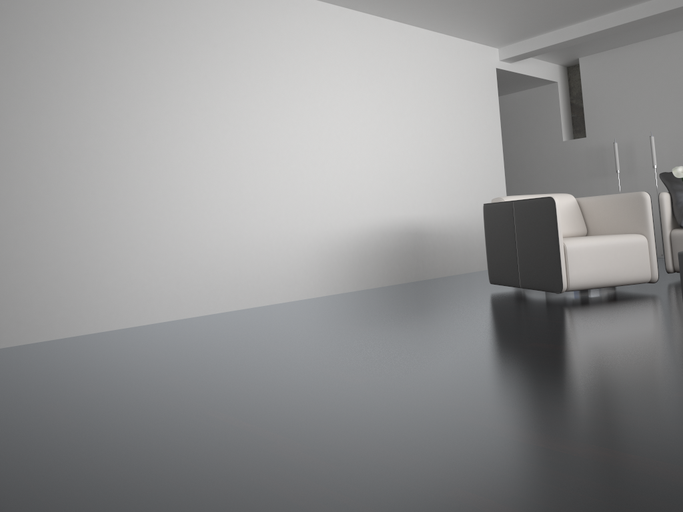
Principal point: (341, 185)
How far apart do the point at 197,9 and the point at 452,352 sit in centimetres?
307

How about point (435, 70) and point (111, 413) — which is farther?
point (435, 70)

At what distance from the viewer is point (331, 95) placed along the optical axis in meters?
5.03

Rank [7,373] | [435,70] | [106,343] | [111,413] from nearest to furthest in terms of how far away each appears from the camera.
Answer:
[111,413] < [7,373] < [106,343] < [435,70]

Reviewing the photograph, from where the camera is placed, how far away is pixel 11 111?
339 cm

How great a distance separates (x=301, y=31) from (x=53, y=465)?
13.0 ft

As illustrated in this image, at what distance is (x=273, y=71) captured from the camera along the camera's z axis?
4.65 meters

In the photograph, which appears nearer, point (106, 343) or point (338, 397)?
point (338, 397)

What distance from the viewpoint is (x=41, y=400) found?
2.09 meters

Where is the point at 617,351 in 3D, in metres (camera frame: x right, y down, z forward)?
(1.07, 0.64, 2.27)

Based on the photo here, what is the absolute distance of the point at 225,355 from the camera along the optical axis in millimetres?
2680

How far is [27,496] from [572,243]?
3.24 meters

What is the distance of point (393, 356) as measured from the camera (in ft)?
7.99

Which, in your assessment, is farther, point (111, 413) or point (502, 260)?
point (502, 260)

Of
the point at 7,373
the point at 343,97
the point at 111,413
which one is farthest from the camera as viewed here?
the point at 343,97

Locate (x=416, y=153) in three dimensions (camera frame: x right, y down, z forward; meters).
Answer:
(0.73, -0.31, 5.69)

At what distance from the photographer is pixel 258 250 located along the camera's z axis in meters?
4.40

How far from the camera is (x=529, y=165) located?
798cm

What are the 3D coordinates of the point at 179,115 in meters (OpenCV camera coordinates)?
(-1.13, -0.49, 4.09)

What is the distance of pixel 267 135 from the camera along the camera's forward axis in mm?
4556

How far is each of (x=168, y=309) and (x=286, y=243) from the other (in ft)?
3.47

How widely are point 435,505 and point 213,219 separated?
10.7 feet

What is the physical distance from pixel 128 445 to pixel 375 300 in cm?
285
